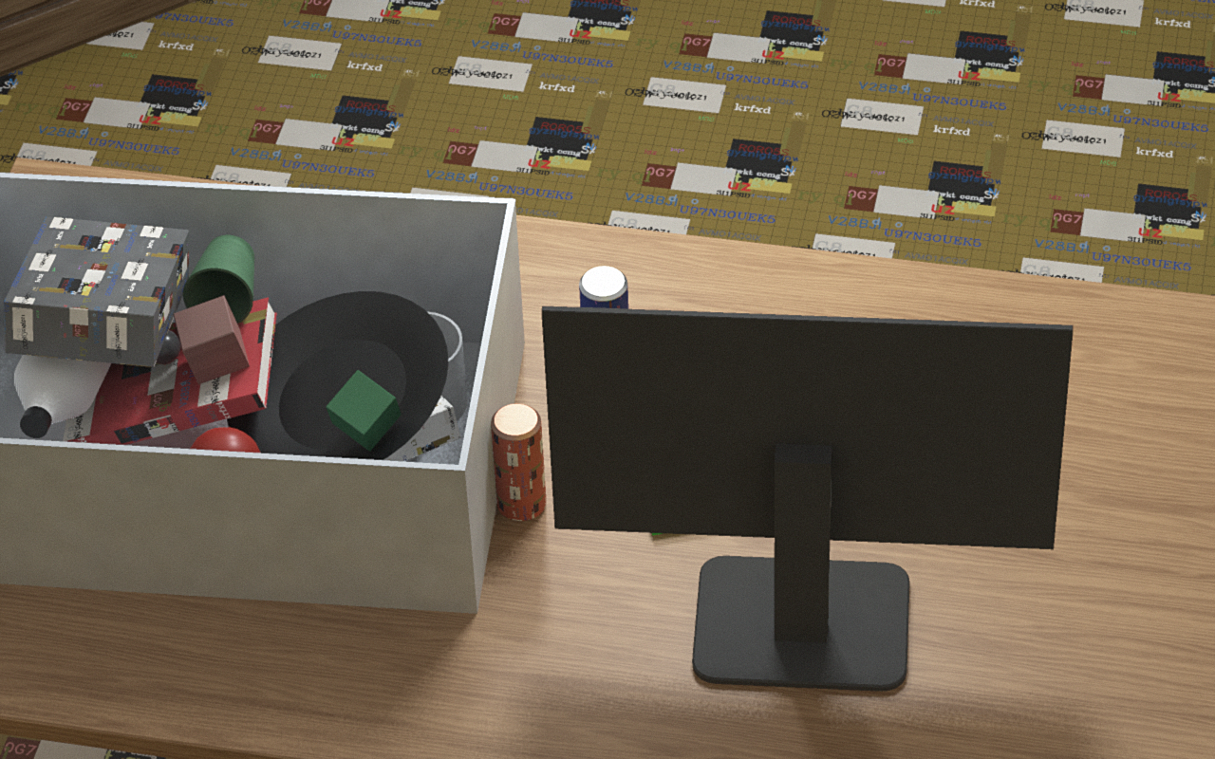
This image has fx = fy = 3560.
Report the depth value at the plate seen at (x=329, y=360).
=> 3.8 meters
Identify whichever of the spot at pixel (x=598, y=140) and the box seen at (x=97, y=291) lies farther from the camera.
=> The spot at pixel (x=598, y=140)
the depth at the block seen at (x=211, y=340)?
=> 3.7 meters
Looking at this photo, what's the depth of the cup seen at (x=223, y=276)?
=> 3.9 meters
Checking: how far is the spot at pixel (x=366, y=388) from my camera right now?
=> 3.7 meters
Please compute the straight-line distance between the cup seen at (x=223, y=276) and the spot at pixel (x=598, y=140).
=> 1.3 meters
